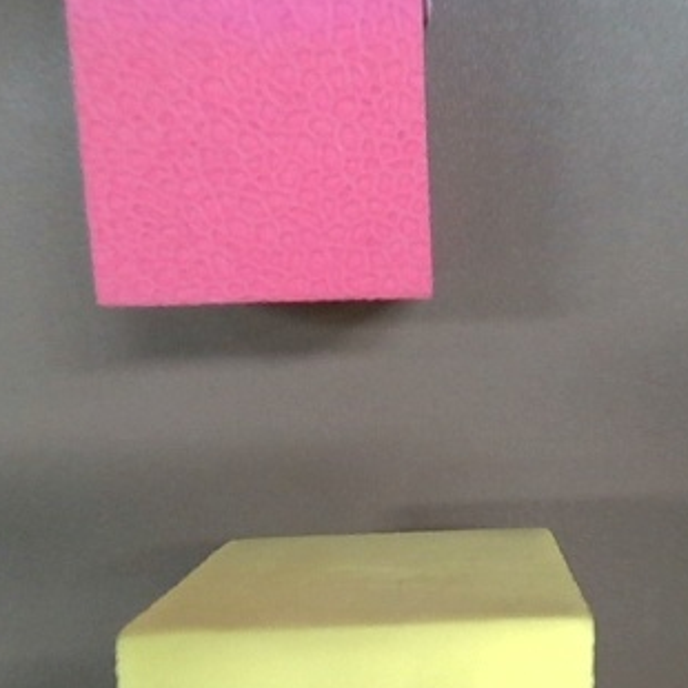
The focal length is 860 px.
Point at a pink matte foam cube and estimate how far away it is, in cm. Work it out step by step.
Pixel: (249, 76)
Edge pixels: (81, 130), (425, 119)
Apparent size = sqrt((425 - 81)^2 + (130 - 119)^2) = 344 px
Physical size: about 6.1 cm
Depth = focal length * physical size / apparent size = 860 * 6.1 / 344 = 15.2 cm
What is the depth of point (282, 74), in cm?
14.8
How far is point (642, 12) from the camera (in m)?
0.20
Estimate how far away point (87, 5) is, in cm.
14.6
